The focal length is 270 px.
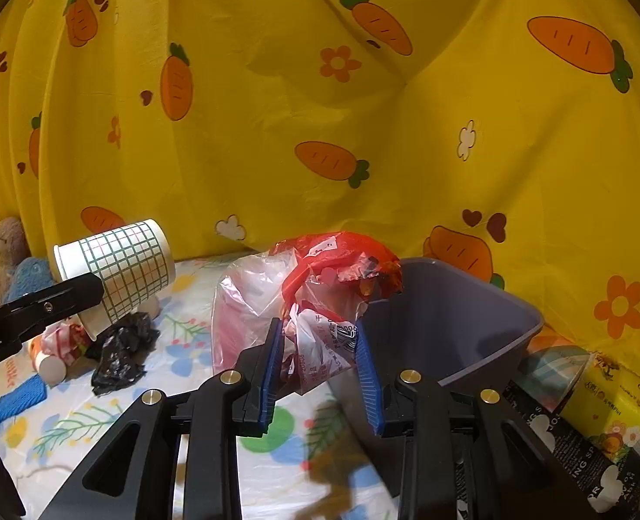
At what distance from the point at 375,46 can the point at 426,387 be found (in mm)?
580

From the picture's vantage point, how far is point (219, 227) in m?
0.491

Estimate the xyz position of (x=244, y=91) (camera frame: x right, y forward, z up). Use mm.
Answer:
(-161, 478, 361)

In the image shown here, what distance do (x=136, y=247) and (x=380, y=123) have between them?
1.761 ft

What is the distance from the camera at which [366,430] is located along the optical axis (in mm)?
183

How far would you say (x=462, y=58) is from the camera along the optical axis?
311 millimetres

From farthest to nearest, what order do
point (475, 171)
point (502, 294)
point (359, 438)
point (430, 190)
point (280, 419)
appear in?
point (430, 190) → point (475, 171) → point (502, 294) → point (280, 419) → point (359, 438)

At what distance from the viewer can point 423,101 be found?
1.471 ft

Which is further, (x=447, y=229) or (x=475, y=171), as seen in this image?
(x=447, y=229)

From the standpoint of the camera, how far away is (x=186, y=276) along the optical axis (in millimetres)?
505

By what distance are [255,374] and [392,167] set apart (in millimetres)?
569

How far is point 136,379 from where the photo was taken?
26.4 centimetres

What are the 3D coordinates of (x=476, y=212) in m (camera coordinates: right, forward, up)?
(0.257, 0.383, 0.078)

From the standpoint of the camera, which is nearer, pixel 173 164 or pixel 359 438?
pixel 359 438

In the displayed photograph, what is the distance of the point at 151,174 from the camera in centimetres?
43.2

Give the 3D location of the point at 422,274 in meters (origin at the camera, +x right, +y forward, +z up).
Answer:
(0.161, 0.399, -0.023)

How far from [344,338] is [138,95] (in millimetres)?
539

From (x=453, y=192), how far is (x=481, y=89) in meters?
0.193

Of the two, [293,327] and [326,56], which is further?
[326,56]

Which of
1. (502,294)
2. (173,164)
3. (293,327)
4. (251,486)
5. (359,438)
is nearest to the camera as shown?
(293,327)

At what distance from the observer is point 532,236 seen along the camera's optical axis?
1.015ft

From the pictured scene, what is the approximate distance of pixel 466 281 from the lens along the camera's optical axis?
33.1 centimetres

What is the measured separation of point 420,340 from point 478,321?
0.429ft
